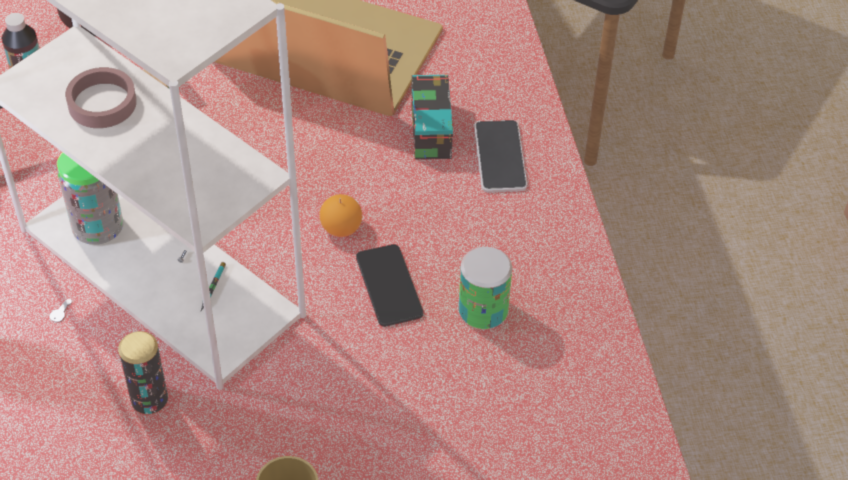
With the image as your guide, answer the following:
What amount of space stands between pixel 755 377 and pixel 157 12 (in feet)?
5.203

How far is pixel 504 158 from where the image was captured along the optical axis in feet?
8.164

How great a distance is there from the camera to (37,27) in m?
2.672

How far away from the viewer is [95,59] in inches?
86.00

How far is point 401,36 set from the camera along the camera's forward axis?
8.712ft

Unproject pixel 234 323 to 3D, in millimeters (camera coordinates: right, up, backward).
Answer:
(-277, -122, -2271)

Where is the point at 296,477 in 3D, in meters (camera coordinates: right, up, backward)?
(-0.171, -0.318, -2.078)

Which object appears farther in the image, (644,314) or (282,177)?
(644,314)

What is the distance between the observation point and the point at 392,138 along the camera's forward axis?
252.3 cm

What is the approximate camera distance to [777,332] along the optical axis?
3.037 meters

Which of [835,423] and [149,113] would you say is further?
[835,423]

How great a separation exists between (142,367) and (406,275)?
44.6 centimetres

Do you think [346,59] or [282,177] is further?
[346,59]

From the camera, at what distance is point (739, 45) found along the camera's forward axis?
11.621 ft

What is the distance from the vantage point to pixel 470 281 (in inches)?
86.91

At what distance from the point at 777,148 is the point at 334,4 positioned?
3.735ft

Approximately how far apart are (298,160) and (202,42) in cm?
71.8
